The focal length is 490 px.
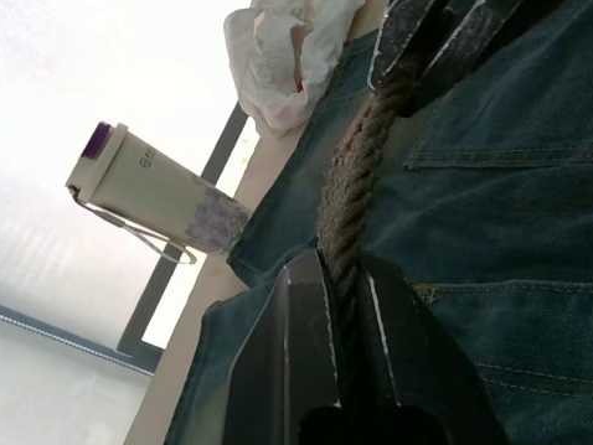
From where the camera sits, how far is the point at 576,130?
22.2 centimetres

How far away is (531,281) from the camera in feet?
0.628

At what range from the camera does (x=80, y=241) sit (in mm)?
724

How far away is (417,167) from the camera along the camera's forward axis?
12.15 inches

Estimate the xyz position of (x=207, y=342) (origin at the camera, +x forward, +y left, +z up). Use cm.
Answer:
(45.0, 8.3, -11.2)

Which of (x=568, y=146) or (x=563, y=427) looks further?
(x=568, y=146)

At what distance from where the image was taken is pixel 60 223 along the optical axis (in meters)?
0.717

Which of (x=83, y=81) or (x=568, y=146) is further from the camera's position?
(x=83, y=81)

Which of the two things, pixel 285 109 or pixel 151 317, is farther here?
pixel 151 317

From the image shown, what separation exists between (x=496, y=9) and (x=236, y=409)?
83mm

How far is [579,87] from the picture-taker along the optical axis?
0.232 meters

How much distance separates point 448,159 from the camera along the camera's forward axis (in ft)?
0.942

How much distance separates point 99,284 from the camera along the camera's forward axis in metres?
0.725

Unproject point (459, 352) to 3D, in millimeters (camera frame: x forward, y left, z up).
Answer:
(67, -23, -18)

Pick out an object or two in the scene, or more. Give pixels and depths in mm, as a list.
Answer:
- dark brown braided belt [350,206]: 85 mm

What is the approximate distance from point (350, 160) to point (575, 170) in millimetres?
160

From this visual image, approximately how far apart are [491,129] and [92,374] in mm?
649
